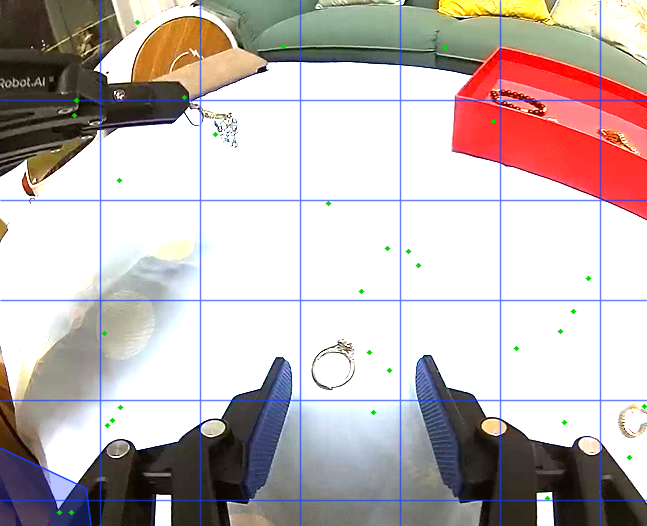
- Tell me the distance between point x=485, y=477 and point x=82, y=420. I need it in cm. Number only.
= 20.5
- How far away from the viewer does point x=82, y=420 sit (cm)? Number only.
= 14.4
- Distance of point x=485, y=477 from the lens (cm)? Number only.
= 5.4
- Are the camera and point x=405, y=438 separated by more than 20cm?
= no
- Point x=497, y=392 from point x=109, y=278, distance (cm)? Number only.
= 26.1
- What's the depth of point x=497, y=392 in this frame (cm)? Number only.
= 12.3
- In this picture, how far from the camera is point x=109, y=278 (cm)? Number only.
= 21.9
